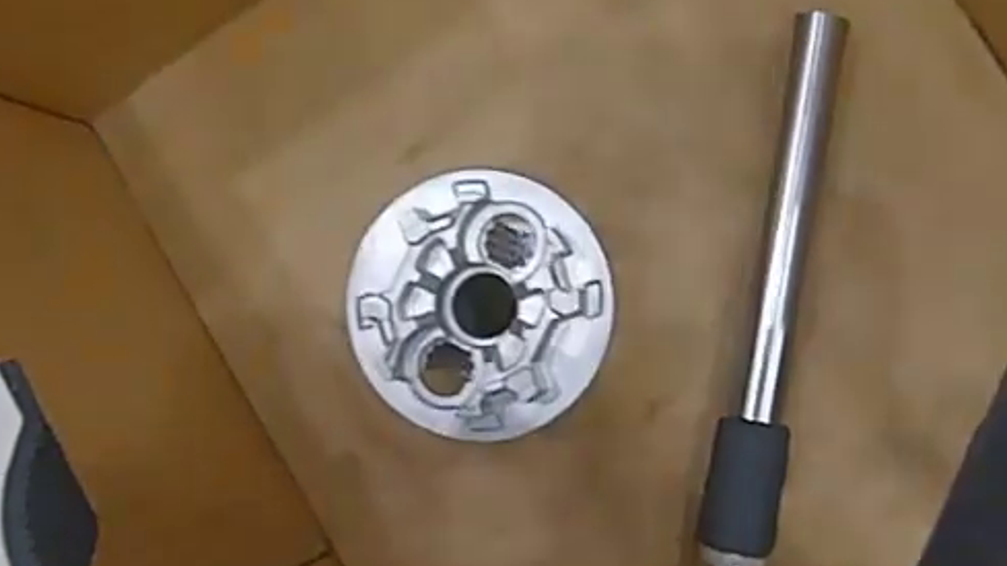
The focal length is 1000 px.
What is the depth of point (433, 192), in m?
0.277
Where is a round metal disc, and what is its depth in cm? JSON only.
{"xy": [476, 297], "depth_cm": 27.5}
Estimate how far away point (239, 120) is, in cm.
29.5
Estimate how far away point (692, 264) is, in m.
0.276
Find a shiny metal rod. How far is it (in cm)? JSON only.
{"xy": [814, 33], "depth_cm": 26.2}
